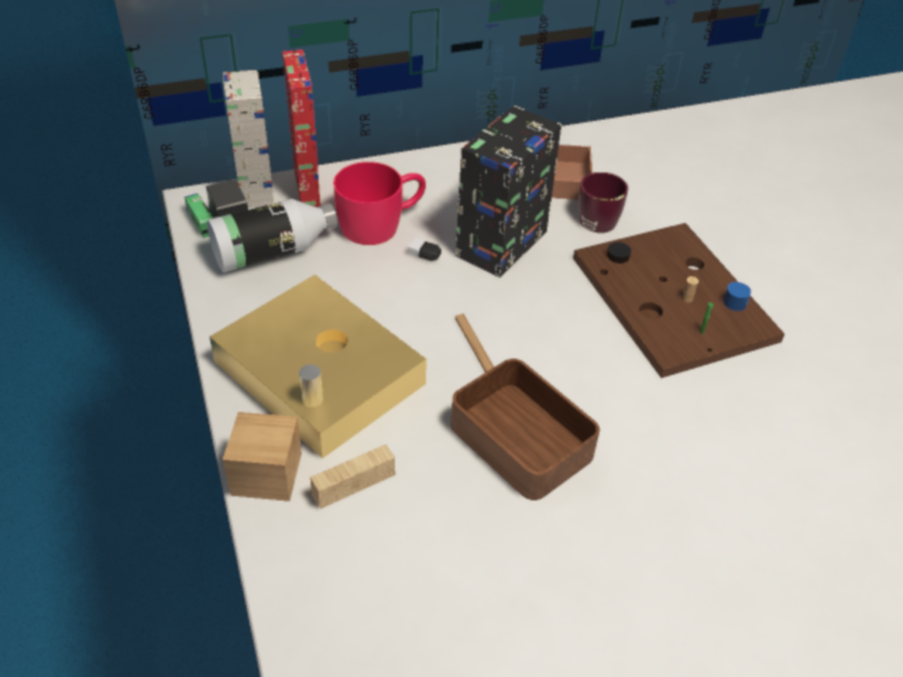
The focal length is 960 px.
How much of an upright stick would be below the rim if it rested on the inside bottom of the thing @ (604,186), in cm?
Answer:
5.3 cm
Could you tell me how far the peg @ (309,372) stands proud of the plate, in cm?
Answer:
4.0 cm
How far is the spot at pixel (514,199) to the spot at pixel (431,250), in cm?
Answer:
13.2 cm
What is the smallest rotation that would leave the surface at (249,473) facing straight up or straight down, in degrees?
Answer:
90 degrees
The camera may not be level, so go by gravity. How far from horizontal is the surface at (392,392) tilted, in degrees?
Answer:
89 degrees
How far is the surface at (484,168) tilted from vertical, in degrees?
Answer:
0 degrees
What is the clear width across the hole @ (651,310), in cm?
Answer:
2.7 cm
